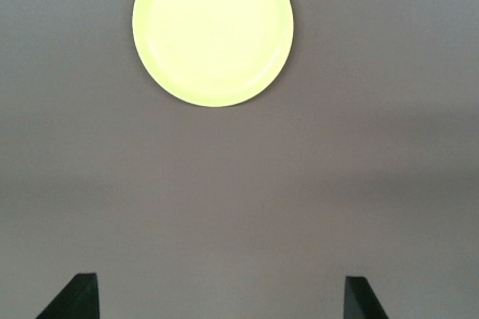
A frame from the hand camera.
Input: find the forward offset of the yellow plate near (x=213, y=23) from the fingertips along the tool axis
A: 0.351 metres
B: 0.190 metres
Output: A
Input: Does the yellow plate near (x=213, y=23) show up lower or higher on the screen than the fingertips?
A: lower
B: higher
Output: B
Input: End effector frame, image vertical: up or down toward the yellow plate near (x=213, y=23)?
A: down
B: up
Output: B
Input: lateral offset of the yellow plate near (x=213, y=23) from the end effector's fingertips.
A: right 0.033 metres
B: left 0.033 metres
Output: B
